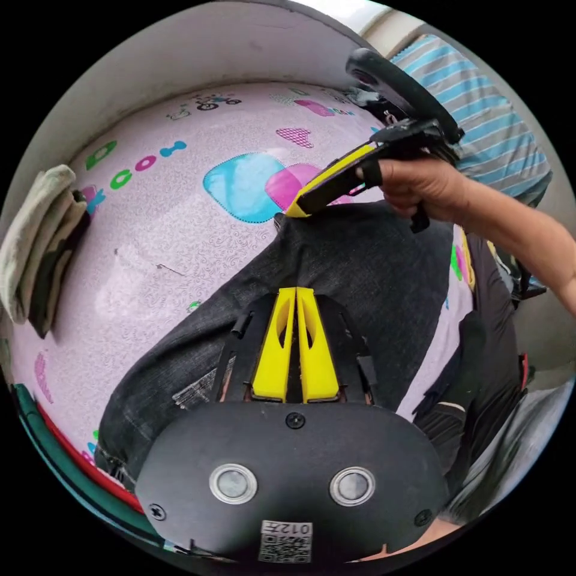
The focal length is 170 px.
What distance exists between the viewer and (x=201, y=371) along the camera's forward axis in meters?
0.132

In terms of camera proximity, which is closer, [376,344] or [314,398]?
[314,398]

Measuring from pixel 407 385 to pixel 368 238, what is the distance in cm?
23.9

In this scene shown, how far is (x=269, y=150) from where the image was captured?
0.763 feet

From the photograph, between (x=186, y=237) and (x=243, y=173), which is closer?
(x=186, y=237)

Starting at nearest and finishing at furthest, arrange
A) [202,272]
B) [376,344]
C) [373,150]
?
[373,150] < [202,272] < [376,344]

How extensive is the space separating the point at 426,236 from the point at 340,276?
30.6 centimetres

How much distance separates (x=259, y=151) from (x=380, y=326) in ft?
1.117

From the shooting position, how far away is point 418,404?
22.7 cm

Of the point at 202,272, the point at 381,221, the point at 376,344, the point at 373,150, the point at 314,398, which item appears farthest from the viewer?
the point at 381,221

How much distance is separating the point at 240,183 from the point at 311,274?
0.538 feet

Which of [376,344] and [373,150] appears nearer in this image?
[373,150]

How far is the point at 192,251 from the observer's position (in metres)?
0.170

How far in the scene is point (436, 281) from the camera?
28.7 cm

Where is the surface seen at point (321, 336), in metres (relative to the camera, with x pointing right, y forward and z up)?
(0.016, 0.085, -0.023)

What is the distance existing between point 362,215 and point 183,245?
25.7 centimetres

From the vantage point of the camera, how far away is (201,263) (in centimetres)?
17.1

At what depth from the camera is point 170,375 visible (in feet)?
0.391

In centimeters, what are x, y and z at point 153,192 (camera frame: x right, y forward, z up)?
(-19.4, 16.3, 14.1)

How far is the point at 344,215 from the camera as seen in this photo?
0.226 m

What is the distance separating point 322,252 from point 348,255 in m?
0.041

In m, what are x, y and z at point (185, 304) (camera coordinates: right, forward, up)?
(-0.113, 0.158, -0.012)

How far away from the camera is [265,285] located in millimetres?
174
